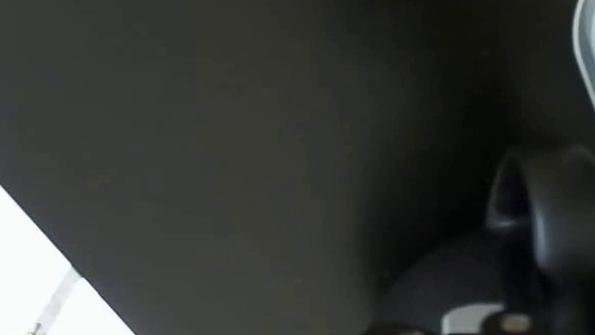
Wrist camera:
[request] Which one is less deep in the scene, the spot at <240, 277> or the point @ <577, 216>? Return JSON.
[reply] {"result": "point @ <577, 216>"}
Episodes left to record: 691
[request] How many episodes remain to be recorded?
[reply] 691 episodes
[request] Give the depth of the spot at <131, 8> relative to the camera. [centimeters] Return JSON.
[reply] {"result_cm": 22.0}
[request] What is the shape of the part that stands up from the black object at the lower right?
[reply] It is curved, like a loop or an arch.
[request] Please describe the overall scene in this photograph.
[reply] A plain, dark surface fills most of the view, with a bright white area beyond its slanted edge at the lower left. At the lower right there is a blurry black object with a curved, loop-like part. A pale, rounded edge is partly visible at the upper right.
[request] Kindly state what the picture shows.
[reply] The picture shows a close, somewhat blurry view of a dark, plain surface with a black object at the lower right and a bright white area at the lower left.
